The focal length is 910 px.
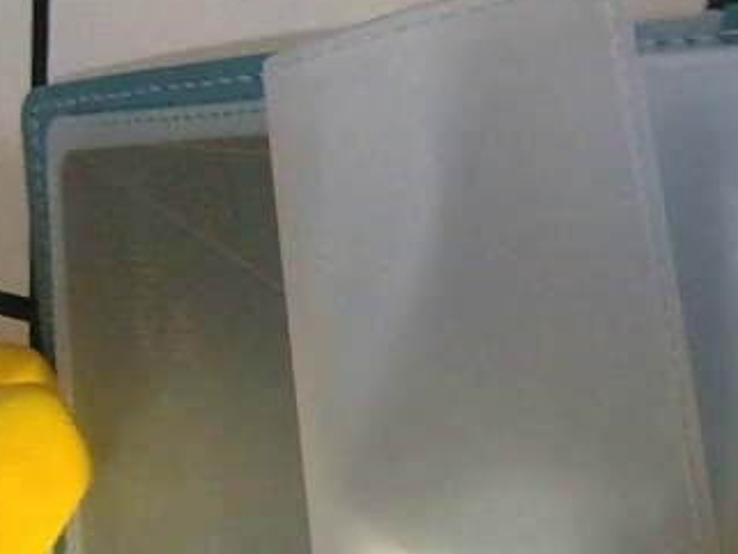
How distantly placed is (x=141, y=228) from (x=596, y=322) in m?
0.07

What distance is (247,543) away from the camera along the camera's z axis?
127mm

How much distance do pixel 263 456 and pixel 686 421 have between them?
0.195 feet

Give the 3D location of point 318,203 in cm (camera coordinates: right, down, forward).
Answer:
(-0.6, -0.9, 11.1)

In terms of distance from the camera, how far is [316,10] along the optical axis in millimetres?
114

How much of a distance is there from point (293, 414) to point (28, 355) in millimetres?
45

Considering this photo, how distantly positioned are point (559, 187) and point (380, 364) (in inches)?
1.17

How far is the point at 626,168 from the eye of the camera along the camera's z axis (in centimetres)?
9.0

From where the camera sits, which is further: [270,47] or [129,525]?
[129,525]

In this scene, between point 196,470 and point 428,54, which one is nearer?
point 428,54

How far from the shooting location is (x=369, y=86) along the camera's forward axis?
10.7 cm

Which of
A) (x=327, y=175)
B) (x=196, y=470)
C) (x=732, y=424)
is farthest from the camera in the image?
(x=196, y=470)

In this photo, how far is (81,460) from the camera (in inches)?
5.03

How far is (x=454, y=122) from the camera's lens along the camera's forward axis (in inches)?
3.96

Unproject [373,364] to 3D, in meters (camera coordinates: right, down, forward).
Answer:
(0.001, 0.010, 0.107)

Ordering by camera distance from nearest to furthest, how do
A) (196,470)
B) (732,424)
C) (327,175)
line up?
(732,424) < (327,175) < (196,470)

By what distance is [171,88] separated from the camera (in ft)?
0.42

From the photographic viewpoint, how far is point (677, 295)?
8.9 cm

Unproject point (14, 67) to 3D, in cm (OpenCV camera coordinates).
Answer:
(-5.3, -3.2, 14.5)

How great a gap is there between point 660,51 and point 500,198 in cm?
2.2

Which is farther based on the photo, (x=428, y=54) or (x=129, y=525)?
(x=129, y=525)

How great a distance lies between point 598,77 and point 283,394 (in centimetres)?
5.8

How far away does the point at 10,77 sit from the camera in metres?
0.15
